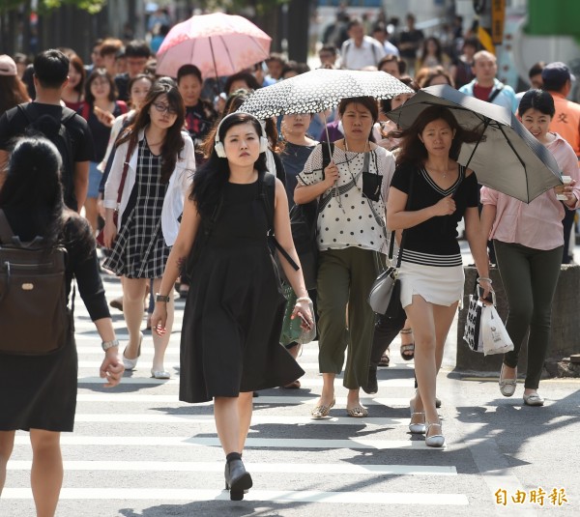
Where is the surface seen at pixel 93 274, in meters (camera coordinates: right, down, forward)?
(-0.78, 0.06, 11.27)

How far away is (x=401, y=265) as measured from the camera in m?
15.7

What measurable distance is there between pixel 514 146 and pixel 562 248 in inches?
85.0

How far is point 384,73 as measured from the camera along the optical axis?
17.3 metres

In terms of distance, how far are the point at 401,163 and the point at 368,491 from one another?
2.60m

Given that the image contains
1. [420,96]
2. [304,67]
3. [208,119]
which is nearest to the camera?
[420,96]

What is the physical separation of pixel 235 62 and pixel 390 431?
14172 mm

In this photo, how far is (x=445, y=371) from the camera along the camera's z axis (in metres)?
20.3

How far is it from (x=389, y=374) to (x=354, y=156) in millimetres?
3472

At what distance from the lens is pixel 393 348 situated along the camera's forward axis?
22656mm

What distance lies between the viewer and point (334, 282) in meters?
17.1

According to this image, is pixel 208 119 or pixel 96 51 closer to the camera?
pixel 208 119

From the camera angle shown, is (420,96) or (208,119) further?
(208,119)

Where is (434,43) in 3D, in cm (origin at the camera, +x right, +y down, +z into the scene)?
(283, -420, 5575)

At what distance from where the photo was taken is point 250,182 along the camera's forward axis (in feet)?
44.5

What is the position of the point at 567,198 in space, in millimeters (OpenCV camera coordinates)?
(1733, -374, 17766)

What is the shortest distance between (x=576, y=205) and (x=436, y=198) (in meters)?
2.59

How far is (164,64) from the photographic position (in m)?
29.7

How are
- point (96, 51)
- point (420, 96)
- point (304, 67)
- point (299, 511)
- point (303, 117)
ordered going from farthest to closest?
1. point (96, 51)
2. point (304, 67)
3. point (303, 117)
4. point (420, 96)
5. point (299, 511)

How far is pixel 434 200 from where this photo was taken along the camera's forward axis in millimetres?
15586

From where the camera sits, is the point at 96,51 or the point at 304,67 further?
the point at 96,51

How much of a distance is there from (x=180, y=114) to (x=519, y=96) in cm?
419

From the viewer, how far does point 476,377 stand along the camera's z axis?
1989 cm
